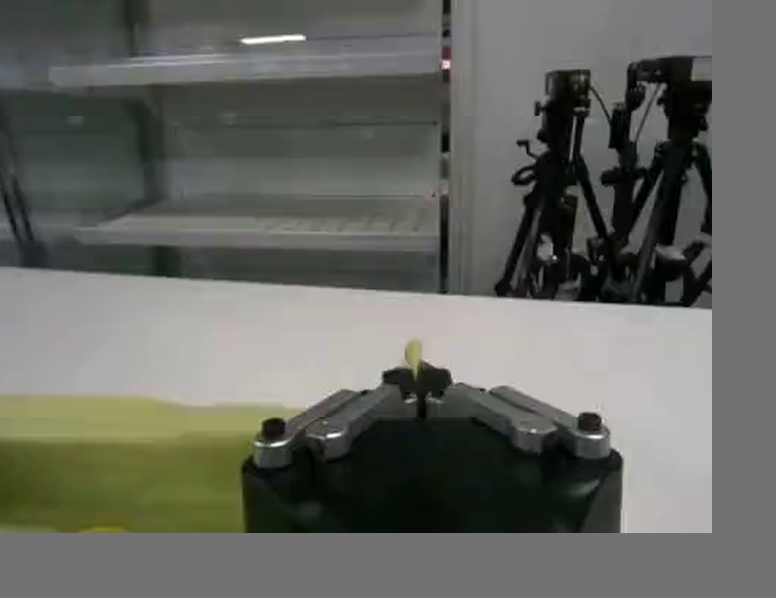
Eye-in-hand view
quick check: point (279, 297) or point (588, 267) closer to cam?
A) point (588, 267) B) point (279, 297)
B)
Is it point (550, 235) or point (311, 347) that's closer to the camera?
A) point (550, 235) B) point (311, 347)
B)
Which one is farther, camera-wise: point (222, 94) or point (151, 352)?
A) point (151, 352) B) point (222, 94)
B)
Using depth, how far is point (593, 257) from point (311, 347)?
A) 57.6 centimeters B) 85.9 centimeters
B)
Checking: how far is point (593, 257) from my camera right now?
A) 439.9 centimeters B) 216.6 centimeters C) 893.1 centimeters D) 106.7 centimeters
D)
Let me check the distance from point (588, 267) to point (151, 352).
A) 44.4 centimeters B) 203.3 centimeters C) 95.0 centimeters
C)
